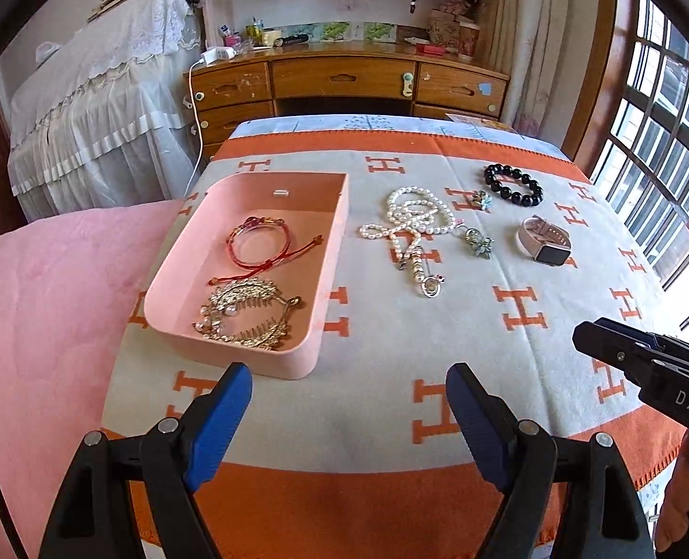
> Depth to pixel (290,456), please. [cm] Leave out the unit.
15.5
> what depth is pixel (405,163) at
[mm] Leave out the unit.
360
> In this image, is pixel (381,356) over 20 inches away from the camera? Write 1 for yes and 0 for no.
0
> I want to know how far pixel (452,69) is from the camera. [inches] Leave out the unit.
29.5
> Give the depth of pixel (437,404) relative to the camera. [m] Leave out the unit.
0.175
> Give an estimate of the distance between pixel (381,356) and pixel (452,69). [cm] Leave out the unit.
100.1
